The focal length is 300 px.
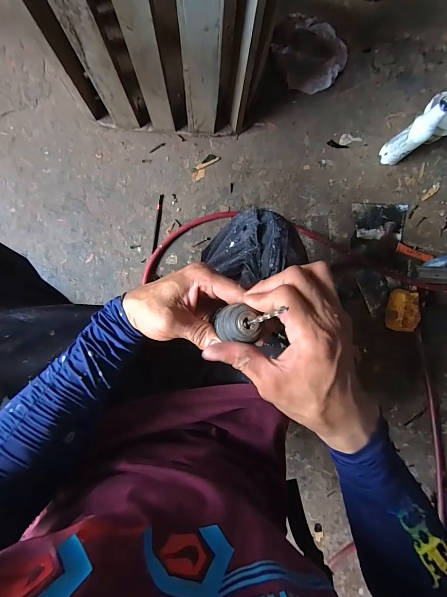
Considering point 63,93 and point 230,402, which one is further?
point 63,93

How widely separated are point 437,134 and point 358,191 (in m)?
0.212

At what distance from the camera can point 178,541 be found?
0.791 feet

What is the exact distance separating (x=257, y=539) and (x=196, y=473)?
0.302 ft

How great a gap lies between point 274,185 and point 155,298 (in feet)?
1.850

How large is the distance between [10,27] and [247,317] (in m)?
0.933

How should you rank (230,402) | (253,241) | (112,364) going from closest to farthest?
(112,364) < (230,402) < (253,241)

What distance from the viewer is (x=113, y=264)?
0.713 metres

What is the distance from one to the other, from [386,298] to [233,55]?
2.024ft

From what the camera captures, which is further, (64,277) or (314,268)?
(64,277)

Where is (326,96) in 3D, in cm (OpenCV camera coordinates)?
(26.1, -51.1, 75.1)

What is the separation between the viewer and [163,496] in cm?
27.5

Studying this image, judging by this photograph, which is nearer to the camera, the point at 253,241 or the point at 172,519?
the point at 172,519

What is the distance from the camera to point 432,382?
2.435ft

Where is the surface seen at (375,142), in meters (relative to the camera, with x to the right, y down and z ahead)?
(0.389, -0.398, 0.759)

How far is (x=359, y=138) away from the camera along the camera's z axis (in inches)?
29.74

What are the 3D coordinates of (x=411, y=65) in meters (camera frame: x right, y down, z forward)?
(0.494, -0.610, 0.775)

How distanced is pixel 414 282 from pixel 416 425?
0.361 metres

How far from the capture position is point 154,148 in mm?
723

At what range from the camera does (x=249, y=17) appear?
0.429 metres

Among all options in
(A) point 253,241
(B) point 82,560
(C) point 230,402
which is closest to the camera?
(B) point 82,560

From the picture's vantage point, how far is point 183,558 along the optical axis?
0.229 metres

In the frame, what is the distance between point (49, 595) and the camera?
0.539 ft
